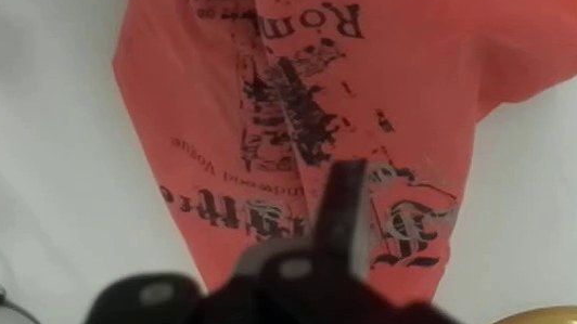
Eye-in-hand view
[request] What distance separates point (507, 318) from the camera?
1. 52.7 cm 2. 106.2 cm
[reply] 1
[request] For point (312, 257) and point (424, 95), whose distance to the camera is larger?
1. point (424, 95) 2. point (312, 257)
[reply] 1
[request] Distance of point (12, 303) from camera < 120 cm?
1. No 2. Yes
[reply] 2
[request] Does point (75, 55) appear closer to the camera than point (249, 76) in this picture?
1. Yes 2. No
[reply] 2
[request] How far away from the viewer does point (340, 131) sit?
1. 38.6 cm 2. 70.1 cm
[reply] 1
